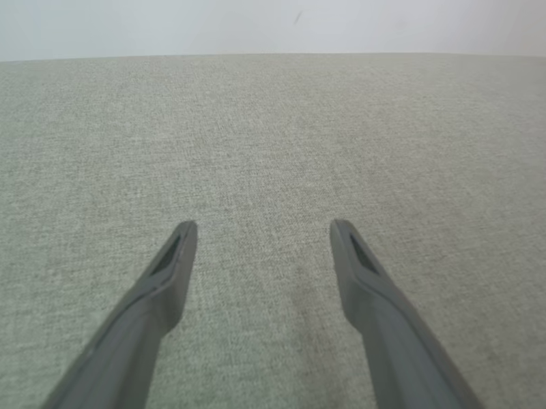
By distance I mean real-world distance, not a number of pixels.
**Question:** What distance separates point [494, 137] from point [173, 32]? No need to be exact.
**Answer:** Around 432 millimeters.

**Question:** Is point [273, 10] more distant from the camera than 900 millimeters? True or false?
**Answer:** False.

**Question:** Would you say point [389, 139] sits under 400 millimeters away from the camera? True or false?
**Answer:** True.

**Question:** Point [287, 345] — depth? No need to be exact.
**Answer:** Around 111 millimeters.

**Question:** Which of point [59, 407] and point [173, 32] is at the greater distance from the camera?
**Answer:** Point [173, 32].

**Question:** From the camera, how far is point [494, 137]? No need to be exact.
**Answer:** Around 228 millimeters.

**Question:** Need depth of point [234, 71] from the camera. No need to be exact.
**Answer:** Around 277 millimeters.

